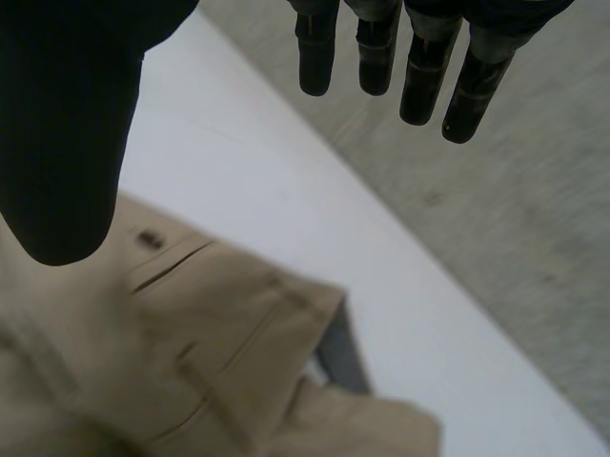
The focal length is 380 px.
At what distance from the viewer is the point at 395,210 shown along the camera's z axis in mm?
663

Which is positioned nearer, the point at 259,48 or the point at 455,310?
the point at 455,310

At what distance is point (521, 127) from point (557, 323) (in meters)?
0.292

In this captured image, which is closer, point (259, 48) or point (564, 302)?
point (564, 302)

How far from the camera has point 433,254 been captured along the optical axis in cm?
63.2

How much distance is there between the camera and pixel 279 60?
29.87 inches

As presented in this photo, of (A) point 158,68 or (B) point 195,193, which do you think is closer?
(B) point 195,193

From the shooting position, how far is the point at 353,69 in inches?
26.46

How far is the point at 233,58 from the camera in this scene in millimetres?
754

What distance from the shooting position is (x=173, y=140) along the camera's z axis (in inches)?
17.08

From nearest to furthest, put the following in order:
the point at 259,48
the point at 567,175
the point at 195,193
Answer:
the point at 195,193 < the point at 567,175 < the point at 259,48

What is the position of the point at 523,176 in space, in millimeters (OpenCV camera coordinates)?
(325, -72, 545)

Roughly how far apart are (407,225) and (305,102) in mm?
311

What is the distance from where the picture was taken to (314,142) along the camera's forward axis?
682 millimetres

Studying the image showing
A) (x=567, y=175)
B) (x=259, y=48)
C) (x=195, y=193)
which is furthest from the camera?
(x=259, y=48)

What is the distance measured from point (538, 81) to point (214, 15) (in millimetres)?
675

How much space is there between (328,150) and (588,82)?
1.283ft

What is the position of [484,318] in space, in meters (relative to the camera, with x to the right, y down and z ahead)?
(0.286, 0.145, 0.582)

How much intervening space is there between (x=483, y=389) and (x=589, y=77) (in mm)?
429

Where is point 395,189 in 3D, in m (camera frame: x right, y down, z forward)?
(0.164, -0.062, 0.659)

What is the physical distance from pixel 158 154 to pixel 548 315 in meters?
0.580

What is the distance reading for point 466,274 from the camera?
60.8 centimetres

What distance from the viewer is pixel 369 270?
49.6 centimetres
